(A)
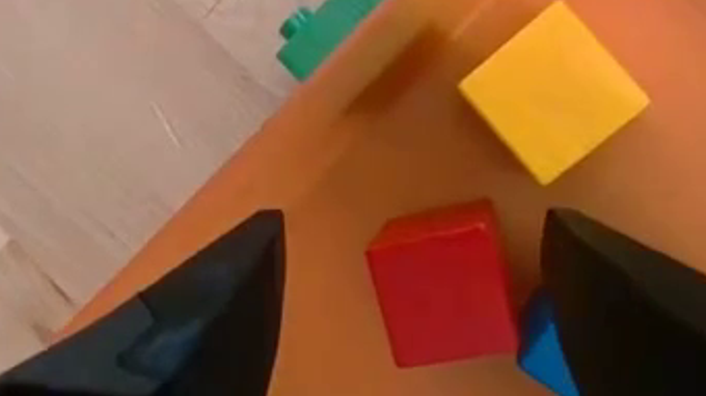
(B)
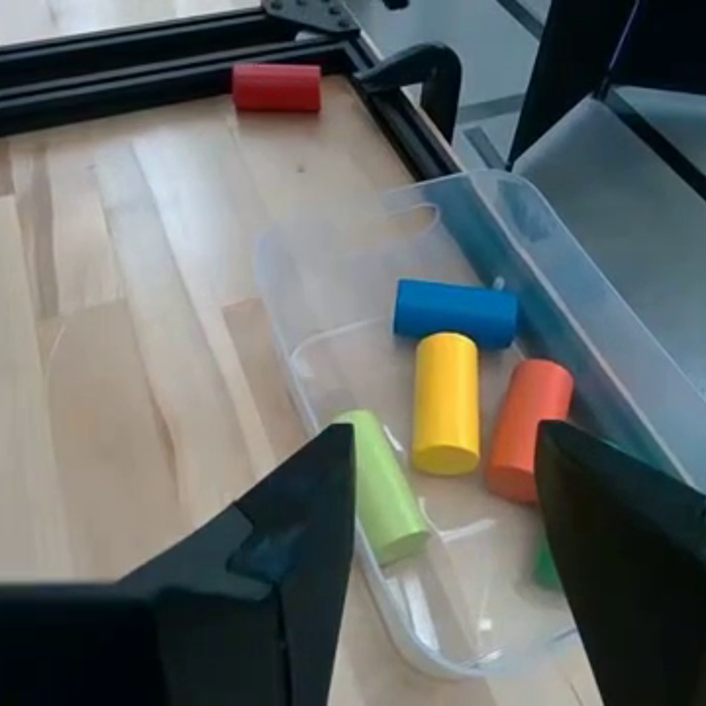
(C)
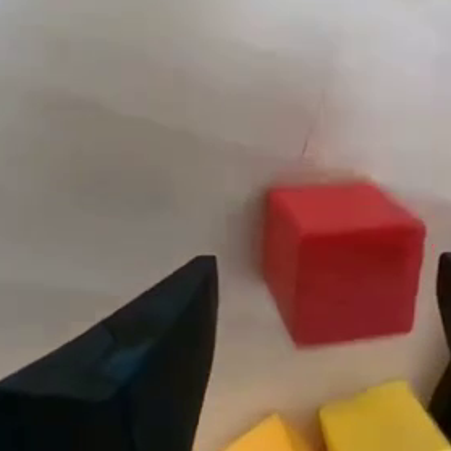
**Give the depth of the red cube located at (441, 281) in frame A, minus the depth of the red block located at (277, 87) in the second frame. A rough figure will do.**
-29 centimeters

